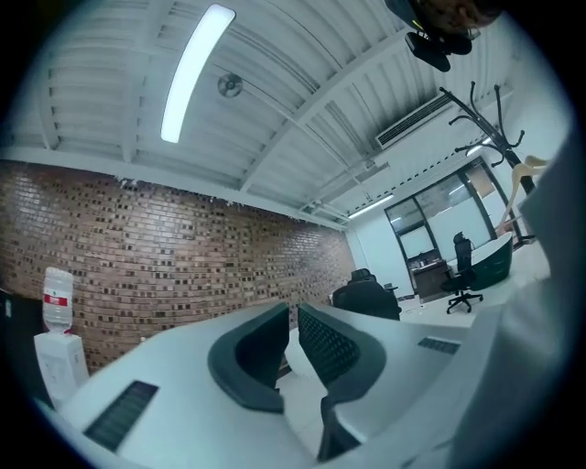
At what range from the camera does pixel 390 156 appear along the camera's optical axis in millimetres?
2681

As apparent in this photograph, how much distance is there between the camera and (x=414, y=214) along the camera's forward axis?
499.6 centimetres

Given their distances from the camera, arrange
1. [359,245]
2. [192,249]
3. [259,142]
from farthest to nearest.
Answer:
[359,245] → [259,142] → [192,249]

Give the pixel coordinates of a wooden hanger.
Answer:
(529,165)

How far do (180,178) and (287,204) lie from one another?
3045mm

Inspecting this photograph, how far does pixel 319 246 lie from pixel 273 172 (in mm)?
2718

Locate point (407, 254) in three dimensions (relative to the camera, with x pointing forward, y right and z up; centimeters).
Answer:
(501.3, 474.6, -95.7)

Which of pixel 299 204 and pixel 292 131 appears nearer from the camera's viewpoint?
pixel 292 131

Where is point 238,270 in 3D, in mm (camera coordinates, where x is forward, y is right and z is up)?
(2455, -1073, -726)

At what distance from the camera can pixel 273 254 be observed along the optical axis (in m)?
3.189

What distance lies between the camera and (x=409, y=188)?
4.947 meters

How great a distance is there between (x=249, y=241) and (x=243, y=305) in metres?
1.283

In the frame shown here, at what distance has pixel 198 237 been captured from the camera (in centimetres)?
216.8

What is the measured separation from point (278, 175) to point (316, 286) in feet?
10.425

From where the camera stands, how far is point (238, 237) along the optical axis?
107.74 inches

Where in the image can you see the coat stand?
[485,125]

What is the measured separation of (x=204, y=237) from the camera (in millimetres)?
2249

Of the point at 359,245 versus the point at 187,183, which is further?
the point at 359,245

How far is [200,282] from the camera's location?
190.8 centimetres
